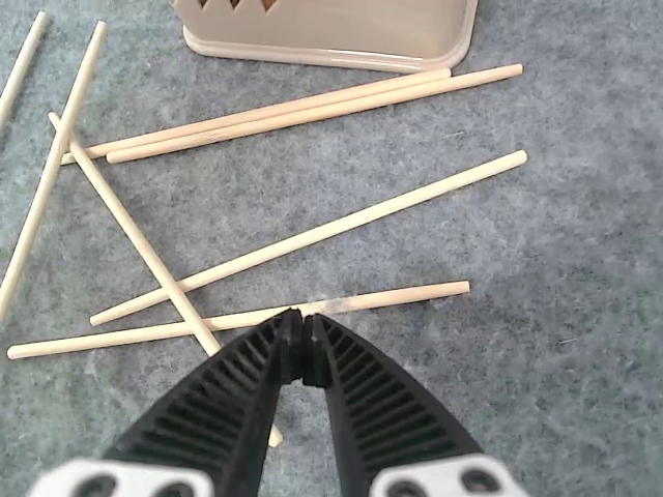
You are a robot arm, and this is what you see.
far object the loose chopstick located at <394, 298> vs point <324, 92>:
point <324, 92>
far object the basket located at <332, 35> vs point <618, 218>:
basket located at <332, 35>
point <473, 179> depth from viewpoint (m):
0.194
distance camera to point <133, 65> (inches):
9.7
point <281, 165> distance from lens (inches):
8.4
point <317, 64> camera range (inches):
8.9
